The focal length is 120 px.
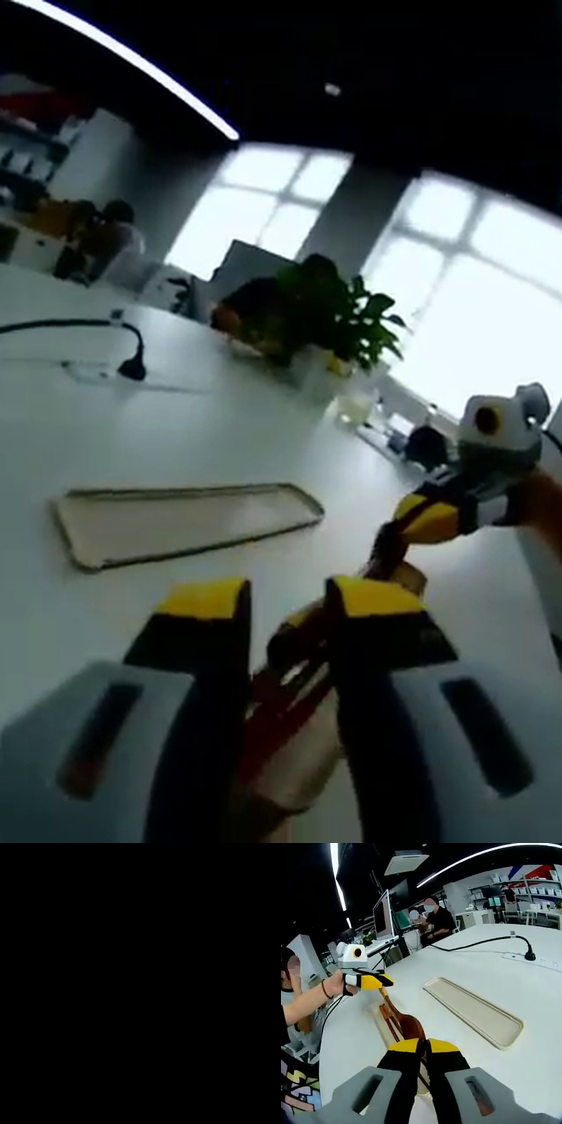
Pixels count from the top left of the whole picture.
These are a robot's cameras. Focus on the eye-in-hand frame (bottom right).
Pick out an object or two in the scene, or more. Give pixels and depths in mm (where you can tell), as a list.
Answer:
- monitor [383,916]: 573 mm
- brown wooden spoon [407,1023]
- black cable [530,955]

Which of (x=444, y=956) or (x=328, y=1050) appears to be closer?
(x=328, y=1050)

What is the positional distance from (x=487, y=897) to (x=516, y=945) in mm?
3468

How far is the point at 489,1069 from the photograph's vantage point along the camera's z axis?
10.3cm

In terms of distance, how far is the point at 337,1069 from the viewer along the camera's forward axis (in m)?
0.159

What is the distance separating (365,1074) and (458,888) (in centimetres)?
590.8

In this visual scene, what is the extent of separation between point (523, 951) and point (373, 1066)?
48.9 centimetres

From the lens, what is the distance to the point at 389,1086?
1.71 inches

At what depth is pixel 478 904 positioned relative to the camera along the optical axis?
377.0 cm

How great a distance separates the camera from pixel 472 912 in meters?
2.501

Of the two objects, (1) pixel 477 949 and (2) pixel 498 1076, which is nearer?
(2) pixel 498 1076

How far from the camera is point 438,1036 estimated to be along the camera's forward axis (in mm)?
177

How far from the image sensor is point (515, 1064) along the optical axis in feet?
0.297

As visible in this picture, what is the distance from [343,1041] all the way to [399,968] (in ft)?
1.200

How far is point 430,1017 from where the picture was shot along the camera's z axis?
219mm

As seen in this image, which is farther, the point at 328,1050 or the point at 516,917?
the point at 516,917

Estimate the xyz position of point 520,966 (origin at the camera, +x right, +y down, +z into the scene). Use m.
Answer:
(0.253, -0.044, 0.238)

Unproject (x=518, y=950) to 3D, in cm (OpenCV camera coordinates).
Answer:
(32.0, -11.0, 30.6)
